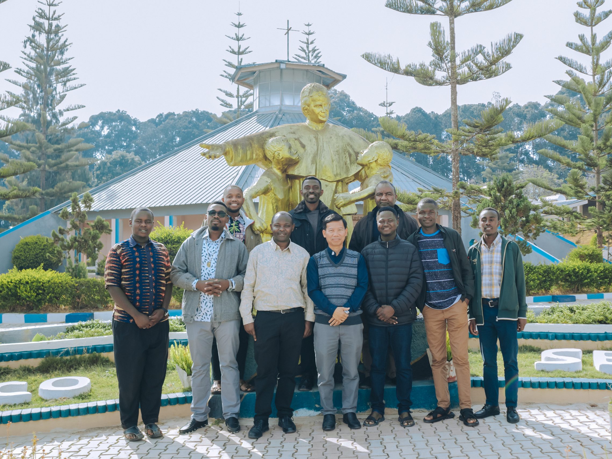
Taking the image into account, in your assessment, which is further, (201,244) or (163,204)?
(163,204)

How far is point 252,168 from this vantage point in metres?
18.3

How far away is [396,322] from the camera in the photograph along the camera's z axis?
13.2 ft

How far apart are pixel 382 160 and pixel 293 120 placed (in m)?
16.7

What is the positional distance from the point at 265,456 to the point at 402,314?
138 cm

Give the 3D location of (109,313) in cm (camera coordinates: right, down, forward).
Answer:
(-377, 161, 1047)

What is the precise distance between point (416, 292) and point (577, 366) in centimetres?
280

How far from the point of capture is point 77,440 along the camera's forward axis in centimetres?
406

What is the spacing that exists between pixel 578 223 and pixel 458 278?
14.1m

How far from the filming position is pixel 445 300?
4.13 meters

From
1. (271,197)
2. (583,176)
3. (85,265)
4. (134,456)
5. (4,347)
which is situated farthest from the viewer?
(583,176)

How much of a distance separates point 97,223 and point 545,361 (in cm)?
1053

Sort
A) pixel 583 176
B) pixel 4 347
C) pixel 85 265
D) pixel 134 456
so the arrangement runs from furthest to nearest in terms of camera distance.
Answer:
1. pixel 583 176
2. pixel 85 265
3. pixel 4 347
4. pixel 134 456

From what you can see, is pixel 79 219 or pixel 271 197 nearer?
pixel 271 197

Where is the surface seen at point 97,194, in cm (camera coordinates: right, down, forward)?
(-787, -131, 2065)

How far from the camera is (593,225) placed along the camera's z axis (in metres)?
16.0

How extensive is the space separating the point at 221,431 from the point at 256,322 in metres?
0.91

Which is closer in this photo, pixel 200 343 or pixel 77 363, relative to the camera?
pixel 200 343

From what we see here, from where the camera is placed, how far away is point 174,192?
60.7 feet

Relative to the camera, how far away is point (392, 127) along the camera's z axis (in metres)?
13.3

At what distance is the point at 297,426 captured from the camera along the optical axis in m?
4.20

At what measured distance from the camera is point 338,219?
403 cm

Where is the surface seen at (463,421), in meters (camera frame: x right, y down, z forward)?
(1.21, 1.47, 4.20)
